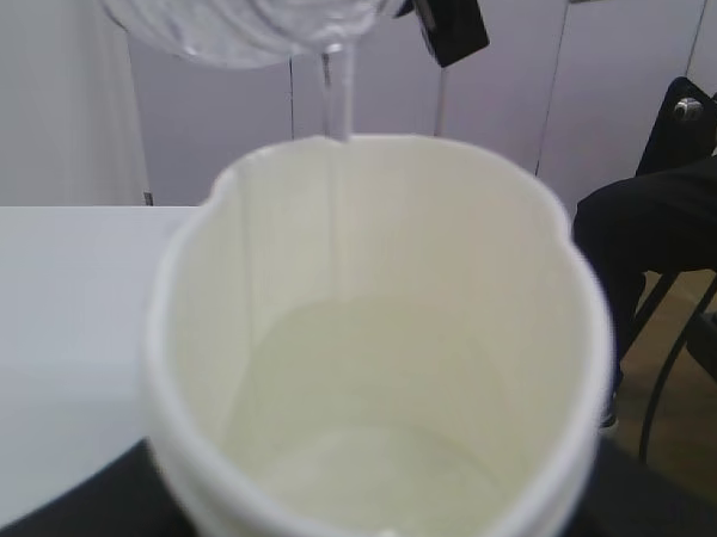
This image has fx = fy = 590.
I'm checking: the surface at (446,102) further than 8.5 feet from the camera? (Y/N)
N
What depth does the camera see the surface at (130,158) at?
roughly 4.5 feet
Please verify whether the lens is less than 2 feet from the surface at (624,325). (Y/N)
N
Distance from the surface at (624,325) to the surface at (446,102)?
roughly 2.5 feet
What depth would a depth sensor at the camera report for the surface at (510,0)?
roughly 4.9 feet
